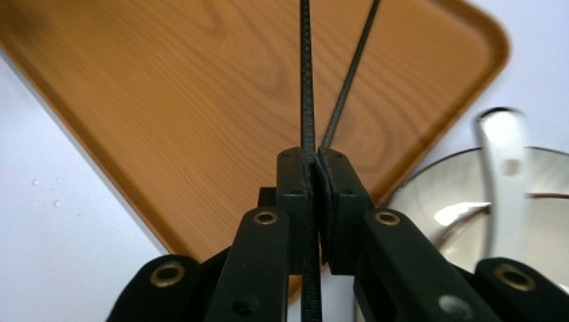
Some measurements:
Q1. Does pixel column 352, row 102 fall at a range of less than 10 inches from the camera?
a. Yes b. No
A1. a

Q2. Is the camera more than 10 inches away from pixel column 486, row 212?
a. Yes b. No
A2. b

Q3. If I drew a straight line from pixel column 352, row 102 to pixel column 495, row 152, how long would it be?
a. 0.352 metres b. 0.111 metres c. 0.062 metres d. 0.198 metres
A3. b

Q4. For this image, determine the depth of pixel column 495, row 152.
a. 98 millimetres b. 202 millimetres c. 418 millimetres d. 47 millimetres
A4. a

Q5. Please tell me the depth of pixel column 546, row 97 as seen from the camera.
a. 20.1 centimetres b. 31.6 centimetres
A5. a

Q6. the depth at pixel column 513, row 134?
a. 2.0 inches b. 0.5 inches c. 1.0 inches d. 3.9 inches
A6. d

